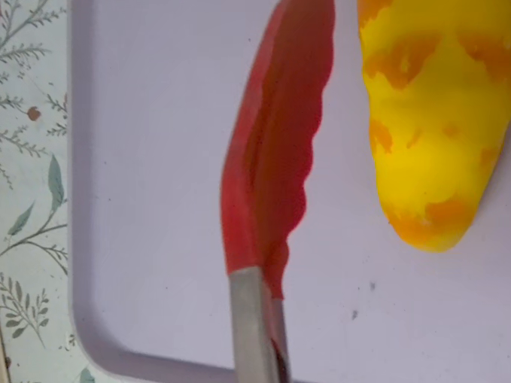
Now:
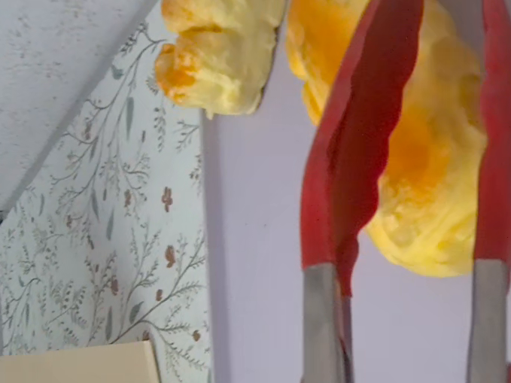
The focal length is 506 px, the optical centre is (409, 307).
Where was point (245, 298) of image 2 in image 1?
[122, 67]
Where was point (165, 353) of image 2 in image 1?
out of view
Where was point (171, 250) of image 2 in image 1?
out of view
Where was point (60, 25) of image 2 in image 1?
out of view
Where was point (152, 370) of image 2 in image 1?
out of view
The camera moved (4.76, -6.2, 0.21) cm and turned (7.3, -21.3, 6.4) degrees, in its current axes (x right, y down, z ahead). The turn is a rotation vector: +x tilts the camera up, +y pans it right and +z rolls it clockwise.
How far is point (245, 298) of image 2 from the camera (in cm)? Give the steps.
In image 1: (122, 67)
Lens distortion: small, but non-square pixels can throw off triangulation
Depth by eye ≈ 30.4 cm
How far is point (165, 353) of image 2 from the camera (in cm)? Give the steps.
In image 1: out of view, so can't triangulate
Depth by eye ≈ 38.0 cm
